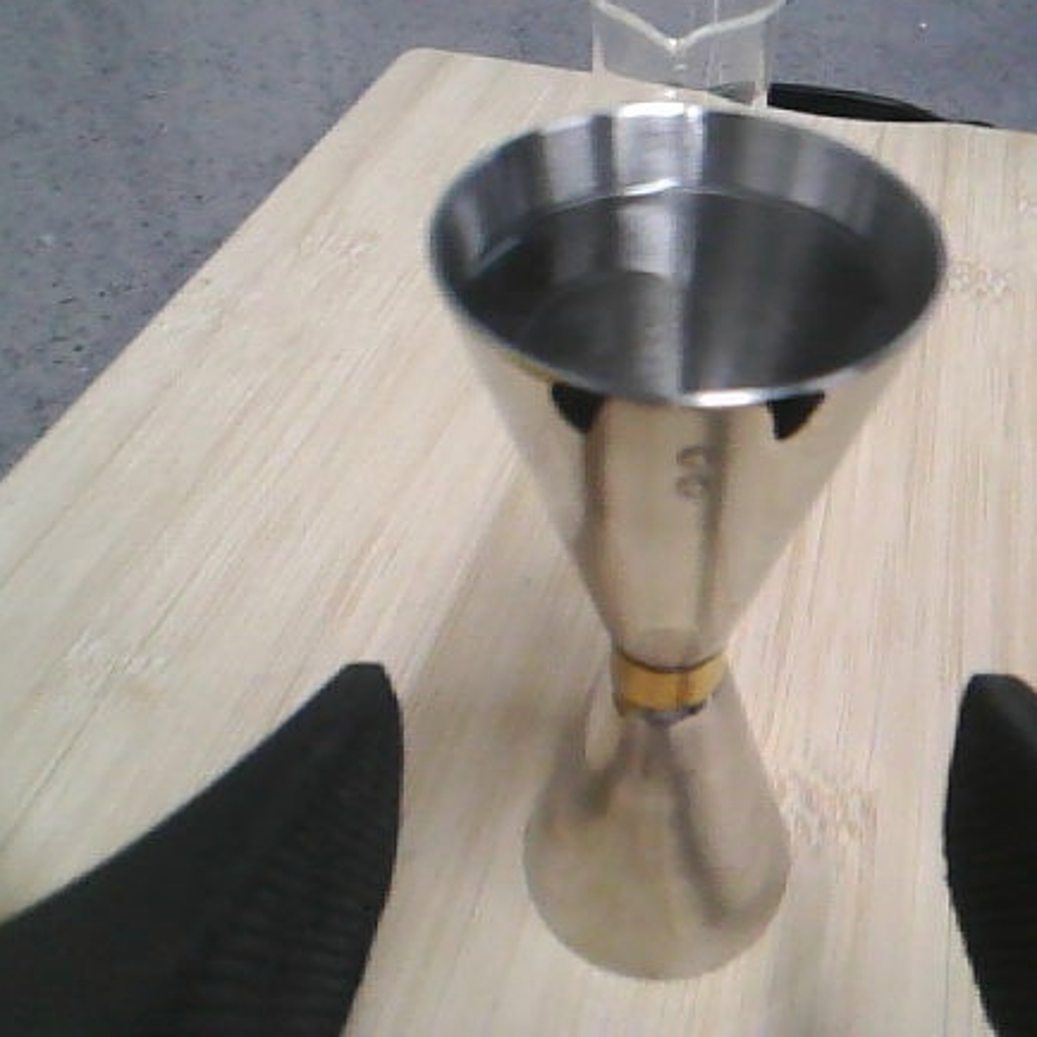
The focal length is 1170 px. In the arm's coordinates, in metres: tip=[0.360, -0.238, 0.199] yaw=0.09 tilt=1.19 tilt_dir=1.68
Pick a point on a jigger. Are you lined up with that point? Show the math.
Jigger: at (686, 285)
Where the gripper would land if lowered straight down: (678, 1031)
Gap right in the image ≈ 0.000 m
Gap up in the image ≈ 0.033 m
Image right, in the arm's axes = (cos(yaw), sin(yaw)) = (cos(0.09), sin(0.09)) = (0.996, 0.090)
Image up, in the arm's axes = (-sin(yaw), cos(yaw)) = (-0.090, 0.996)
Move = gap right × image right + gap up × image up = 0.000 × (0.996, 0.090) + 0.033 × (-0.090, 0.996) = (-0.003, 0.033) m
Target = tip + move = (0.360, -0.238) + (-0.003, 0.033) = (0.357, -0.205) m
Length of the move = √((-0.003)² + 0.033²) = 0.033 m
Lined up (within 0.02 m)? 0.033 ≥ 0.02, so no
